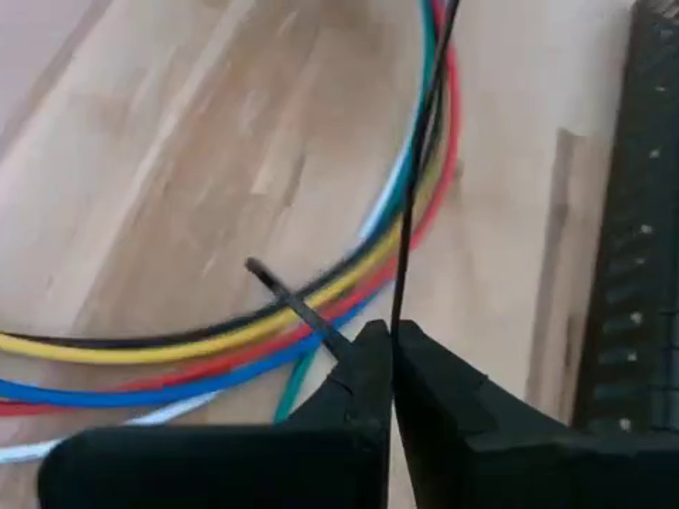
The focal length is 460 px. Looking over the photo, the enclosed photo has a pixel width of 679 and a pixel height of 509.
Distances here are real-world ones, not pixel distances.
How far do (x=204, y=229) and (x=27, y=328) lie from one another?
0.216 feet

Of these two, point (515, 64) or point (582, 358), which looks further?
point (515, 64)

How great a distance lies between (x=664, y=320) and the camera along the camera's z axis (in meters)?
0.17

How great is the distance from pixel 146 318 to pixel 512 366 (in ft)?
0.47

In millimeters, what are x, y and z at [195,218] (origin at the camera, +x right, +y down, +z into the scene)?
(-55, -14, 176)

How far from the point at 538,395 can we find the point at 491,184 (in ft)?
0.32

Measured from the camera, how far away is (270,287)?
0.570 ft

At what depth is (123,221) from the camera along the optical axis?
0.556 feet

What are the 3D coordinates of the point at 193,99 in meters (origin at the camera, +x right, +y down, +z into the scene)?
(-0.062, -0.066, 0.194)

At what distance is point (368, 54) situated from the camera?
227mm

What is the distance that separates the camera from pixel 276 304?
6.74 inches

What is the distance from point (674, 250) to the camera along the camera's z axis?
18.0 cm

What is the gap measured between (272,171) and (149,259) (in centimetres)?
6.0

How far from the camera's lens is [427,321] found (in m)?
0.18

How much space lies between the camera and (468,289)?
19.5 cm

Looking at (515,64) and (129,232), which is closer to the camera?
(129,232)

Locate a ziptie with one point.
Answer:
(415, 156)

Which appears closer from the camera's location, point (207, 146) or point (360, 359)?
point (360, 359)
